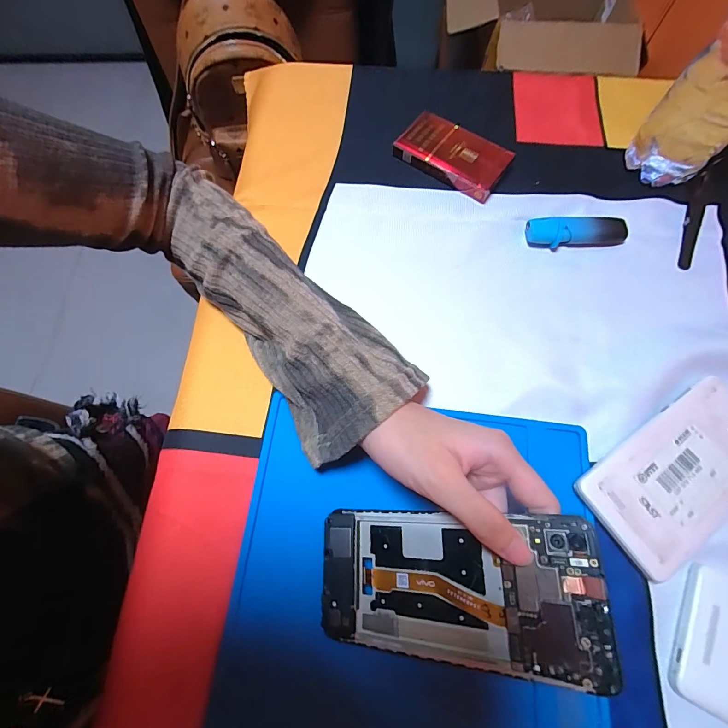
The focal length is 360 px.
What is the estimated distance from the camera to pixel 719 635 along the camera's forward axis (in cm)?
21.4

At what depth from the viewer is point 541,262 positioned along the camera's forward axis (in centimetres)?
31.1

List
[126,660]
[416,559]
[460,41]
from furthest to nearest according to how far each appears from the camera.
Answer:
[460,41] → [126,660] → [416,559]

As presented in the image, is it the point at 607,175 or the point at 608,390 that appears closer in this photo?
the point at 608,390

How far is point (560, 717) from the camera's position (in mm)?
205

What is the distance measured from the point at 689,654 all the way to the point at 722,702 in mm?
26

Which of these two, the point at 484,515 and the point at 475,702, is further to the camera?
the point at 475,702

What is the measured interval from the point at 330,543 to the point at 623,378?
242 millimetres

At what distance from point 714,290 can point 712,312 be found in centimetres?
2.3

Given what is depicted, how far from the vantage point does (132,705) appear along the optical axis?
216mm

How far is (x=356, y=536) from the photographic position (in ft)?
0.742

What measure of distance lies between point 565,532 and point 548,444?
0.299ft

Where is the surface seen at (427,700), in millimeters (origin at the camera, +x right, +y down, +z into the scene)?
(38, 201, 216)

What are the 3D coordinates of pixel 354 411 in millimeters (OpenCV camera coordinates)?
(-6, 28, 215)

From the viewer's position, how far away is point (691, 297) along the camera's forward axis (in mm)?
296

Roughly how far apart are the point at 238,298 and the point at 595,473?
0.894ft

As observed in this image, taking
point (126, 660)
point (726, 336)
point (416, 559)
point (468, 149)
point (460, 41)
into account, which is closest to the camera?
point (416, 559)

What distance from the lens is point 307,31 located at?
2.554ft

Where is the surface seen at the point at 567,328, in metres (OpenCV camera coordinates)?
(0.164, -0.029, 0.290)

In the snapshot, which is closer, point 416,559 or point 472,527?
point 472,527

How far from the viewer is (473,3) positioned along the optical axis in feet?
2.728

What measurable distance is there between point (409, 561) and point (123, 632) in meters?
0.196

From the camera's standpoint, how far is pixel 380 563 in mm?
216
